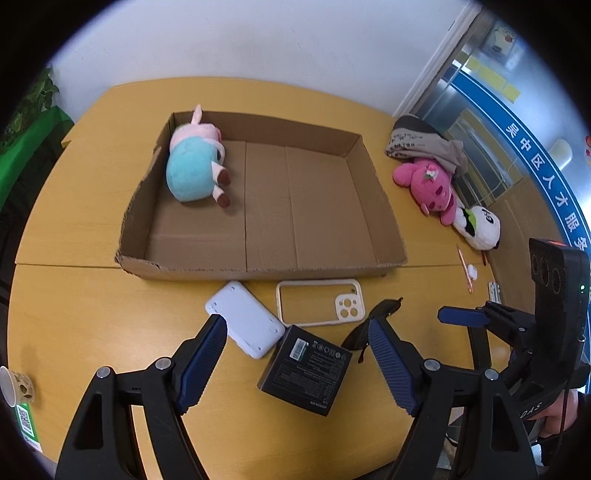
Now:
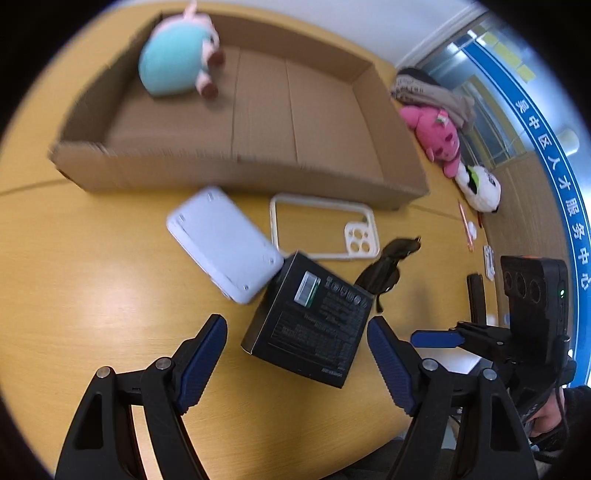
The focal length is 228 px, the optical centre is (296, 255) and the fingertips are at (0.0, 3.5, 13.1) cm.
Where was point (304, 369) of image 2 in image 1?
[297, 401]
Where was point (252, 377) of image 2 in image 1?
[264, 407]
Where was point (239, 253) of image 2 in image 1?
[253, 326]
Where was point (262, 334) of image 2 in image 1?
[268, 378]
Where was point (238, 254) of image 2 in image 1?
[252, 327]
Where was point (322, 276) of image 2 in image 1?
[310, 340]
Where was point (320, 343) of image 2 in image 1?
[308, 384]
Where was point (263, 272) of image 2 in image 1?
[271, 338]
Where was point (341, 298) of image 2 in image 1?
[324, 355]
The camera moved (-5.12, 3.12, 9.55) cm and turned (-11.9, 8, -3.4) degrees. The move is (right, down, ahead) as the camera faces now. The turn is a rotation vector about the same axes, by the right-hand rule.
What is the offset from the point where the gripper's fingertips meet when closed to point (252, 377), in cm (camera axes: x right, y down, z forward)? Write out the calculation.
Same point in image 1: (264, 407)
Lens distortion: too large to triangulate
Depth ≈ 19.4 cm
Right of the camera ≈ -4.3 cm
Down from the camera ≈ 11.7 cm
From the fingertips = (right, down, depth) - fingertips = (-4.3, 11.7, 19.4) - (0.0, 3.5, 13.1) = (-4.3, 8.2, 6.3) cm
Between the fingers? no
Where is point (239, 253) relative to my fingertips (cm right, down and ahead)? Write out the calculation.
Same point in image 1: (253, 326)
Lens distortion: too large to triangulate
Depth ≈ 19.5 cm
Right of the camera = (x - centre x) × depth / focal length = (239 - 296) × 19.5 / 228 = -4.9 cm
Down from the camera = (y - centre y) × depth / focal length = (253 - 255) × 19.5 / 228 = -0.2 cm
From the fingertips = (right, down, depth) - fingertips = (-4.9, -0.2, 19.5) - (0.0, 3.5, 13.1) = (-4.9, -3.7, 6.4) cm
Between the fingers? no
